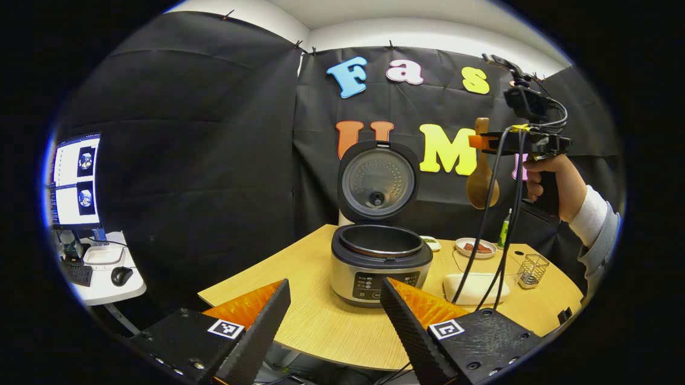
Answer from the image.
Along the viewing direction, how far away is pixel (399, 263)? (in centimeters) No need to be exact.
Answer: Seen from the camera, pixel (399, 263) lies at a depth of 32 cm.
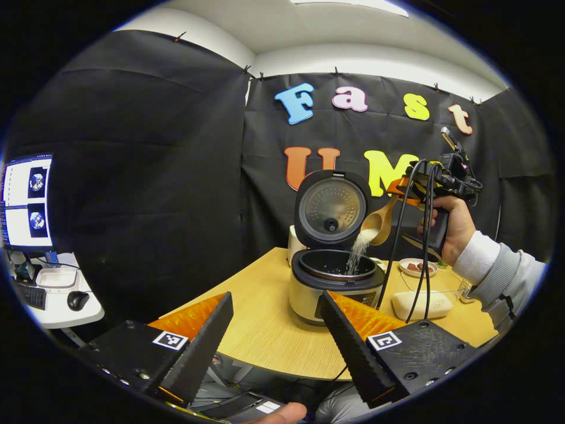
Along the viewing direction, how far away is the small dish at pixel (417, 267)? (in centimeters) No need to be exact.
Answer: Seen from the camera, the small dish at pixel (417, 267) lies at a depth of 68 cm.
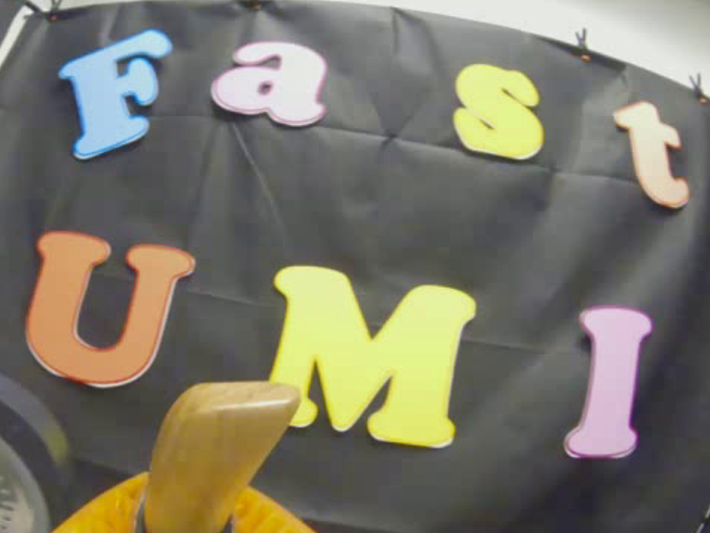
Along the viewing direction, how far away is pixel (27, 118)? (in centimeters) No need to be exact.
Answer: Seen from the camera, pixel (27, 118) lies at a depth of 82 cm.
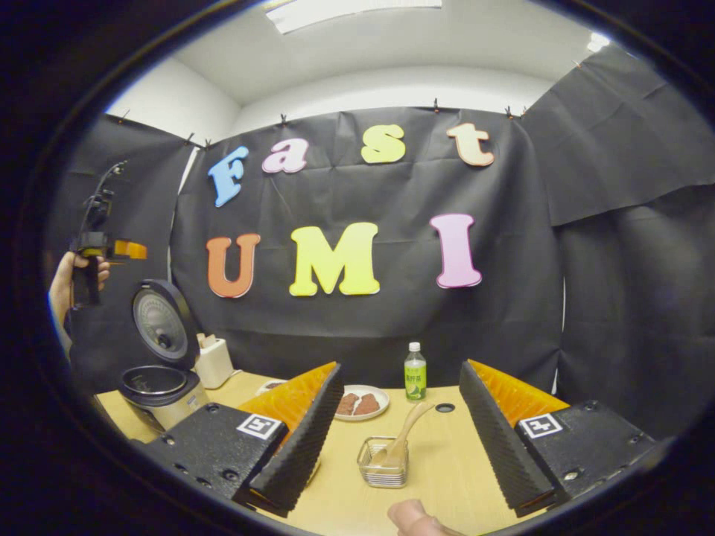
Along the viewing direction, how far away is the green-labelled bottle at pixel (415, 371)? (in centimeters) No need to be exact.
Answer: Seen from the camera, the green-labelled bottle at pixel (415, 371) lies at a depth of 59 cm.
